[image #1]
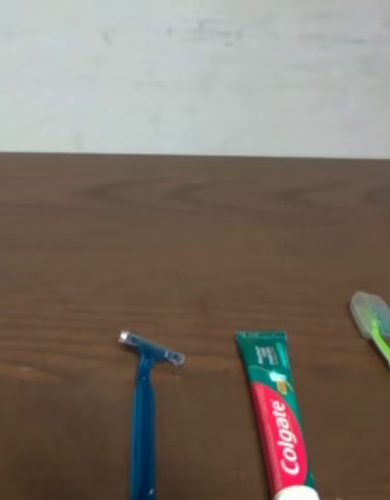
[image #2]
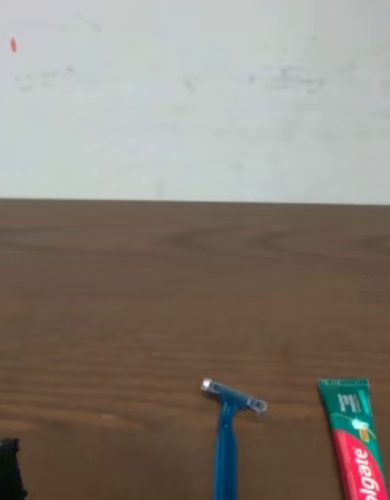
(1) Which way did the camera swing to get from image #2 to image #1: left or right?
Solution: right
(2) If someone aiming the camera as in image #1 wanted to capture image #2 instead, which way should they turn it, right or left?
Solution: left
